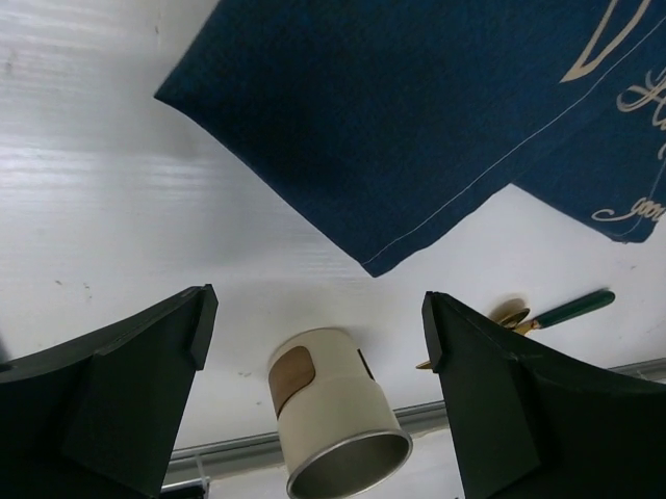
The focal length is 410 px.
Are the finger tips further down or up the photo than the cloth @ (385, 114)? Down.
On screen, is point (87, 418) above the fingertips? No.
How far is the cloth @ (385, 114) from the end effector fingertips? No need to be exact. About 72 mm.
